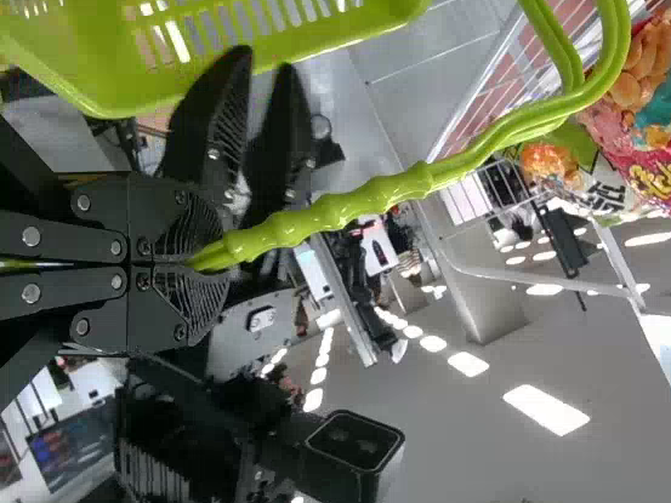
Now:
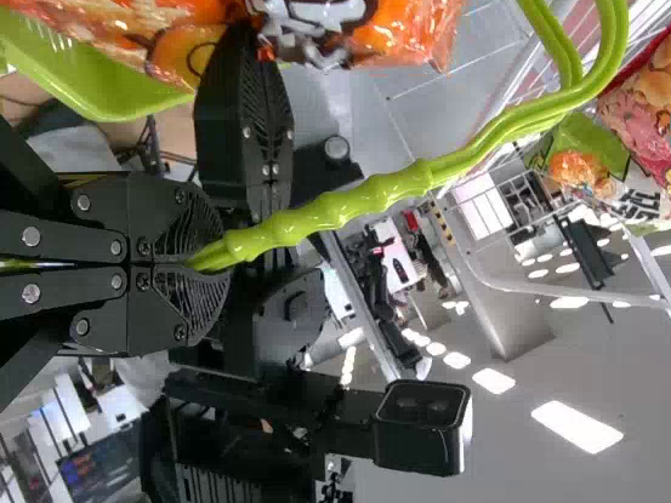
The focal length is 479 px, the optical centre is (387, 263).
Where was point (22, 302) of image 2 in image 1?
on the gripper
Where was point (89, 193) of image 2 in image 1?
on the gripper
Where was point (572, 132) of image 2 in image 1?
hidden
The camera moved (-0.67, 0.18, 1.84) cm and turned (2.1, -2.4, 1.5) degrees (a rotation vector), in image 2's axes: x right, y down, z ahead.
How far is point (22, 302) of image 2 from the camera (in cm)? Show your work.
Match in image 1: it moves with the camera, so can't triangulate
Estimated depth ≈ 10.5 cm
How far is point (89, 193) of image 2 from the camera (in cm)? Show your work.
Match in image 1: it moves with the camera, so can't triangulate
Estimated depth ≈ 12.3 cm
